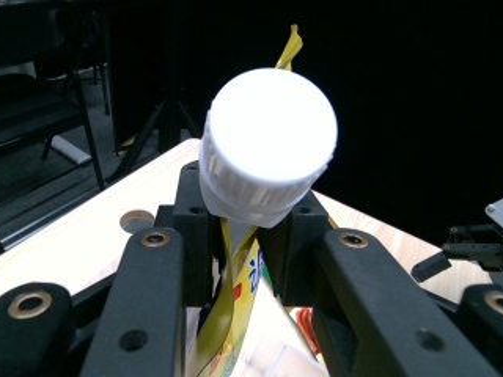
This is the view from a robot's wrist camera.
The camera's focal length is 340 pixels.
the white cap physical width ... 2.4 cm.
